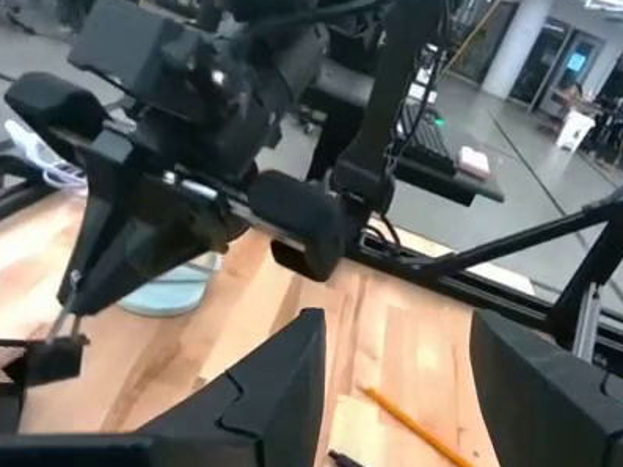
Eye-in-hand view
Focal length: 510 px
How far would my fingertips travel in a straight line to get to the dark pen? 15.5 inches, roughly.
